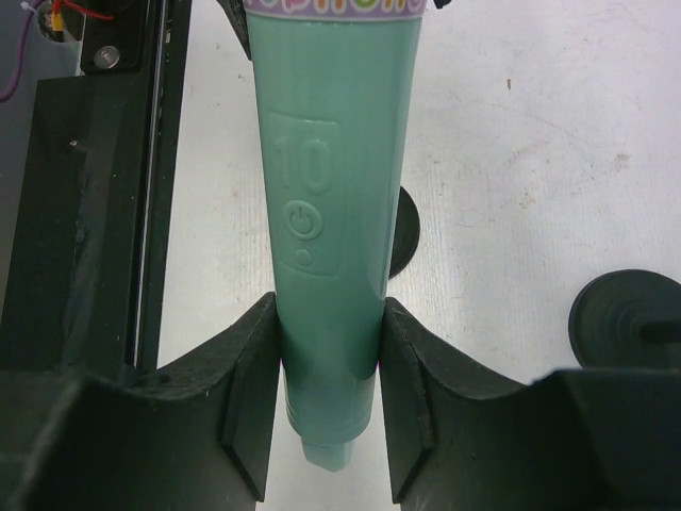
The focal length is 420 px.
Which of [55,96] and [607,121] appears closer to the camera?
[607,121]

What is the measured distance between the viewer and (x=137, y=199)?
43.1 cm

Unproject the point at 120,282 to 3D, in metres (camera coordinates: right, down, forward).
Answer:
(-0.214, 0.028, 0.410)

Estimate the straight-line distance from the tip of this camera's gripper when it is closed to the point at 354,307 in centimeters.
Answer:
3.8

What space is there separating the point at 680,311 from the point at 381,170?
372mm

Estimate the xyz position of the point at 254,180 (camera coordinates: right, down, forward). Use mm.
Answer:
(-84, -74, 423)

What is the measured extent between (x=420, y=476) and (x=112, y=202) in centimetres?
44.5

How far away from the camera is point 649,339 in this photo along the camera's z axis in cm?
33.0

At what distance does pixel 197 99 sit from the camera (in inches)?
17.80

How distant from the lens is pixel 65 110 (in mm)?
462

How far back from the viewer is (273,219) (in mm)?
102

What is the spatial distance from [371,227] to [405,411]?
0.042 metres

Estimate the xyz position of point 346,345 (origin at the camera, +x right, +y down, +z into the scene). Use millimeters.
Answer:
(2, 26, 120)

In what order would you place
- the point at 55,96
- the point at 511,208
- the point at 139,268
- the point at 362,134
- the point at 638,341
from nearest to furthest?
1. the point at 362,134
2. the point at 638,341
3. the point at 511,208
4. the point at 139,268
5. the point at 55,96

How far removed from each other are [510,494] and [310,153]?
6.7 cm

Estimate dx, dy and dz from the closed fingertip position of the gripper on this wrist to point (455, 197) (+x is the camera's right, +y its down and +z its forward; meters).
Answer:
(0.115, -0.072, 0.248)

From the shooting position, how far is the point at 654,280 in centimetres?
35.1

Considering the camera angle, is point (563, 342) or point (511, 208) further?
point (511, 208)

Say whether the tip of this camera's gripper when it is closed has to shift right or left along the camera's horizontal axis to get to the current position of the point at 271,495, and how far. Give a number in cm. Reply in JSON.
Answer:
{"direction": "left", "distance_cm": 5.4}

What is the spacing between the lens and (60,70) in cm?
47.8

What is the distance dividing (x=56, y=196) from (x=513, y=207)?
1.522ft

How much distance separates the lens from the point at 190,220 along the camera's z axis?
16.51 inches

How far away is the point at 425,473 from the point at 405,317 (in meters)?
0.050

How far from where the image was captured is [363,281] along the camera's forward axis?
0.109 meters

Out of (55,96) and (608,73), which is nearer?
(608,73)

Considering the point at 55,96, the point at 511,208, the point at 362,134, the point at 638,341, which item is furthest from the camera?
the point at 55,96

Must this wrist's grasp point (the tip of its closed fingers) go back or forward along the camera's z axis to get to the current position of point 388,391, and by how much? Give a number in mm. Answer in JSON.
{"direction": "back", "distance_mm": 35}
